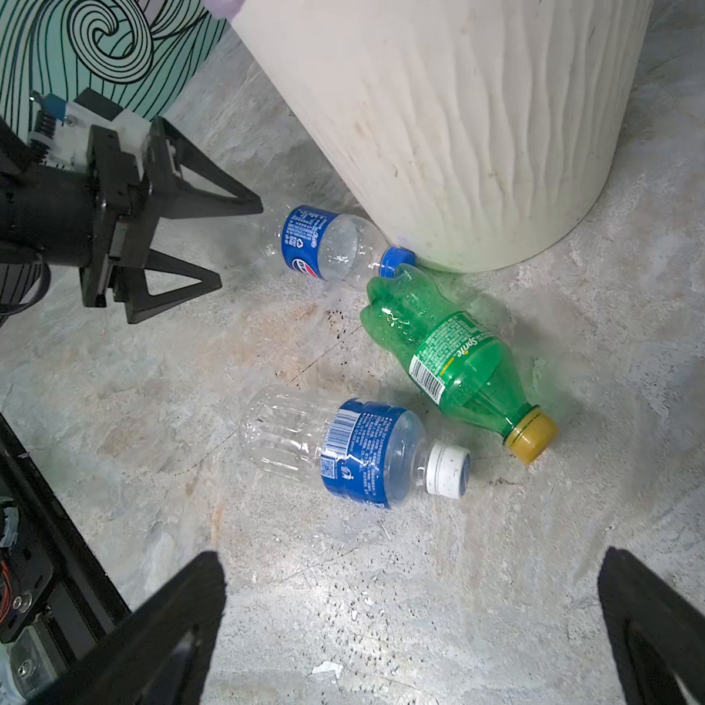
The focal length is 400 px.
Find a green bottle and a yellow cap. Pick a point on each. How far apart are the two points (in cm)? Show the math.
Green bottle: pixel (453, 358), depth ≈ 24.7 cm
Yellow cap: pixel (536, 429), depth ≈ 23.3 cm
Difference in the image plane ≈ 6.0 cm
Depth difference = 24.7 - 23.3 = 1.4 cm
Total distance = sqrt(difference in the image plane^2 + depth difference^2) = sqrt(6.0^2 + 1.4^2) = 6.2 cm
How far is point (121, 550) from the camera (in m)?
0.352
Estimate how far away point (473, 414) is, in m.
0.250
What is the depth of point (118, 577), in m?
0.343
